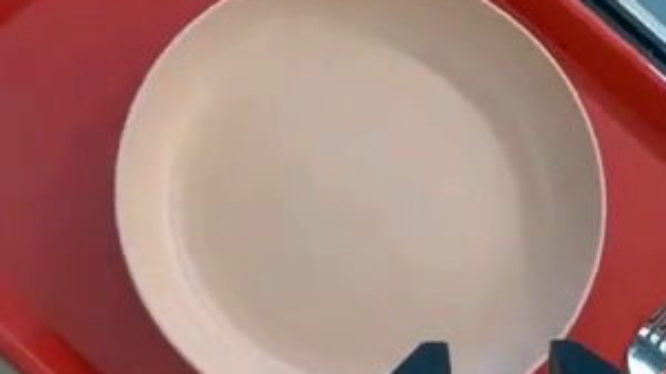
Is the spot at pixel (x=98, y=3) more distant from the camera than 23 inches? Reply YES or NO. NO
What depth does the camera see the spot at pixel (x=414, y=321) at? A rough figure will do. about 15 inches
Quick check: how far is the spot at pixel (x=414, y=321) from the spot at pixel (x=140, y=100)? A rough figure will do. about 7 inches
